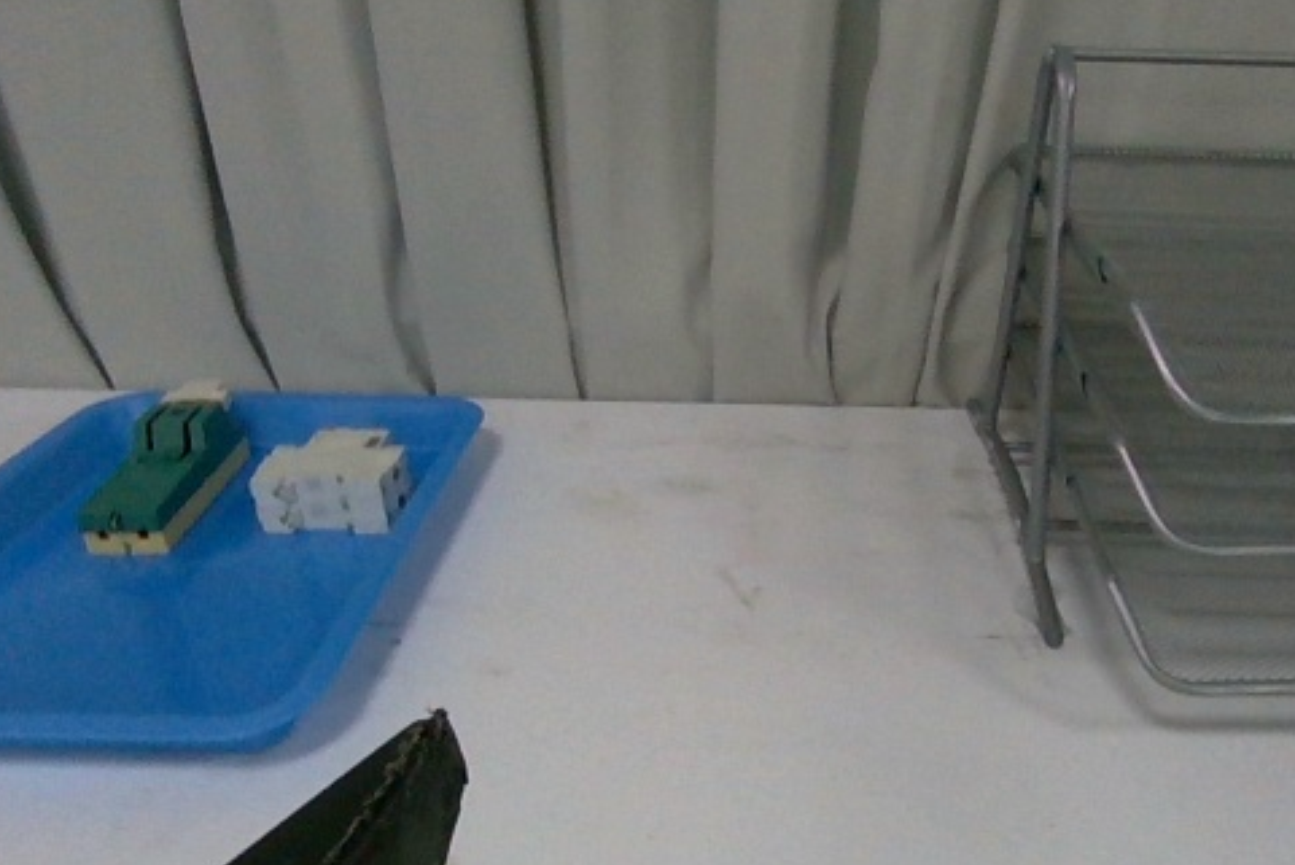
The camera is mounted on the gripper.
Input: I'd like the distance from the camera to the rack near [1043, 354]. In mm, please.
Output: 545mm.
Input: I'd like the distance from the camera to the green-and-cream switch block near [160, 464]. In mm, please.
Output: 611mm.
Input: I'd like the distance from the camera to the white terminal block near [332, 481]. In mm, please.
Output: 586mm.
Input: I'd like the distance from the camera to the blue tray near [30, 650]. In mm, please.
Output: 516mm.
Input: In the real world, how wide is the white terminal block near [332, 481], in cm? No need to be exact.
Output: 8cm.
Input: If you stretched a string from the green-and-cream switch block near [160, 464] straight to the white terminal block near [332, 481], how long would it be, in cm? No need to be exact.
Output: 11cm.
